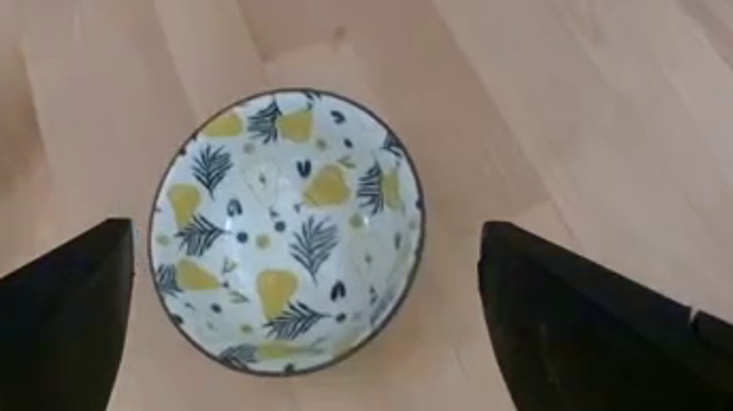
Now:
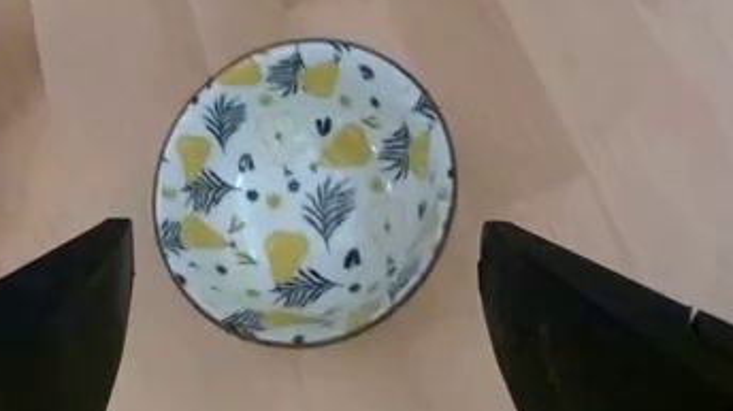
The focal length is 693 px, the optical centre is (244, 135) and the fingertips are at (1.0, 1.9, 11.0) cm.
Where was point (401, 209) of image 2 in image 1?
[379, 241]
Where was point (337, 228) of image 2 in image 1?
[323, 263]
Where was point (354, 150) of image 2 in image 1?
[333, 189]
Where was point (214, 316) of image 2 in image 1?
[210, 351]
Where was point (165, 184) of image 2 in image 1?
[158, 231]
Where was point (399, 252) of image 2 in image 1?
[380, 281]
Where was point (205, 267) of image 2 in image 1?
[200, 307]
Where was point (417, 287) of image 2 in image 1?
[394, 312]
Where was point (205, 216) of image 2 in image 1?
[198, 259]
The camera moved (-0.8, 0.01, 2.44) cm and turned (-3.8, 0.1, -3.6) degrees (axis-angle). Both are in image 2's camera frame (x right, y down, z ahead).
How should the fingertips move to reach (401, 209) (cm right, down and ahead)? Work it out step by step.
Match in image 1: (379, 241)
Lens distortion: small
With the camera's turn undone = (379, 241) rotated by (3.8, -0.1, 3.6) degrees = (371, 203)
Disparity in x = 371 - 401 = -30 px
Pixels from centre = 371 - 244 = 127 px
Depth = (focal length * move right - pixels from centre * move ahead) / disparity = (693 * (-0.8) - 127 * 2.44) / (-30) = (-554.4 - 309.88) / (-30) = -864.28 / (-30) = 28.8 cm
Right of the camera = (x - centre x) * depth / focal length = (401 - 244) * 28.8 / 693 = 6.5 cm
Down from the camera = (y - centre y) * depth / focal length = (209 - 135) * 28.8 / 693 = 3.1 cm
Offset = (right, down, depth) - fingertips = (6.5, 3.1, 28.8) - (1.0, 1.9, 11.0) = (5.5, 1.2, 17.8) cm
Would the fingertips close on that exact spot? no
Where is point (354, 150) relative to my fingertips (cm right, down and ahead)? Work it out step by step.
Match in image 1: (333, 189)
Lens distortion: small
With the camera's turn undone = (333, 189) rotated by (3.8, -0.1, 3.6) degrees = (329, 148)
Disparity in x = 329 - 354 = -25 px
Pixels from centre = 329 - 244 = 85 px
Depth = (focal length * move right - pixels from centre * move ahead) / disparity = (693 * (-0.8) - 85 * 2.44) / (-25) = (-554.4 - 207.4) / (-25) = -761.8 / (-25) = 30.5 cm
Right of the camera = (x - centre x) * depth / focal length = (354 - 244) * 30.5 / 693 = 4.8 cm
Down from the camera = (y - centre y) * depth / focal length = (150 - 135) * 30.5 / 693 = 0.7 cm
Offset = (right, down, depth) - fingertips = (4.8, 0.7, 30.5) - (1.0, 1.9, 11.0) = (3.8, -1.2, 19.5) cm
Would the fingertips close on that exact spot? no
